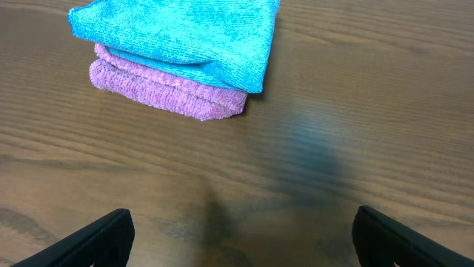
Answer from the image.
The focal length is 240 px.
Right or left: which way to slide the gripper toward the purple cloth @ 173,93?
Left, I think.
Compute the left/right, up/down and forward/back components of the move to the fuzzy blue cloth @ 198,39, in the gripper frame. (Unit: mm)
It's 31mm left, 56mm up and 126mm forward.
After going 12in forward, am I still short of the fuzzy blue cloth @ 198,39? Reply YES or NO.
NO
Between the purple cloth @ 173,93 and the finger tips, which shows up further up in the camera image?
In the camera image, the purple cloth @ 173,93 appears further up.
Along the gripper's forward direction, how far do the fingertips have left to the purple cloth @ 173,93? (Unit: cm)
13.5cm along the approach axis.
